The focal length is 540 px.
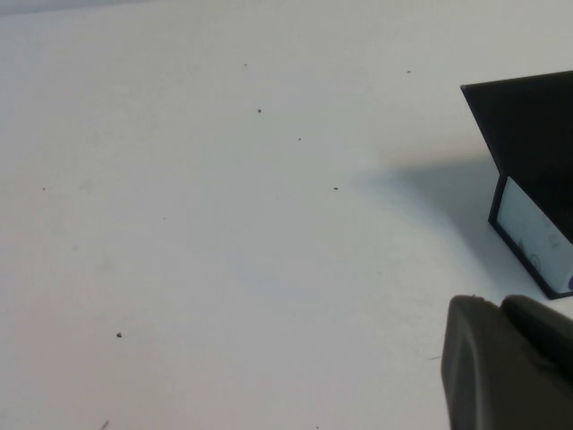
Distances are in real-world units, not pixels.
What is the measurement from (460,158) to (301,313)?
16.5 cm

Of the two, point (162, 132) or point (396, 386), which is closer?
point (396, 386)

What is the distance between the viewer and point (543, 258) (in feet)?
0.879

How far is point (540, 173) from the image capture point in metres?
0.269

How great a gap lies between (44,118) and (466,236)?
31.0cm

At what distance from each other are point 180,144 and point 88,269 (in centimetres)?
12.0

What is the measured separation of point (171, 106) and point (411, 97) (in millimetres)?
182

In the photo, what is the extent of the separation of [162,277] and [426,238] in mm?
146

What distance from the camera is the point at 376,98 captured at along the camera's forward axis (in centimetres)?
41.3

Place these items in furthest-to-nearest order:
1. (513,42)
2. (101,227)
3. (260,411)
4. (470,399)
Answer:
1. (513,42)
2. (101,227)
3. (260,411)
4. (470,399)

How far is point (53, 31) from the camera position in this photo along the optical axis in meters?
0.523

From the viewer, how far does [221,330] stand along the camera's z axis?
0.261 meters

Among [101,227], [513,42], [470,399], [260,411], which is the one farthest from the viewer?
[513,42]

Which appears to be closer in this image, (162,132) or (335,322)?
(335,322)

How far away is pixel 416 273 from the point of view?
28.4 centimetres

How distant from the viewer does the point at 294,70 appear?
0.451 metres

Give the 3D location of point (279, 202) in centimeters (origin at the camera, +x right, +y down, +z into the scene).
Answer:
(-0.2, -1.5, 32.9)

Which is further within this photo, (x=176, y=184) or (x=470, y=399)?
(x=176, y=184)

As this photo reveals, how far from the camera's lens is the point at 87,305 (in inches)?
10.80

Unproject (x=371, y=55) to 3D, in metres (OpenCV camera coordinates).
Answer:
(0.075, -0.146, 0.464)

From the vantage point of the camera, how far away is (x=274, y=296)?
27.6 centimetres

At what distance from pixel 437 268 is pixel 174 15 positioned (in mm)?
394

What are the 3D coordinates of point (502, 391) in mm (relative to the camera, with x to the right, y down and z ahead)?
(29, 22, 72)
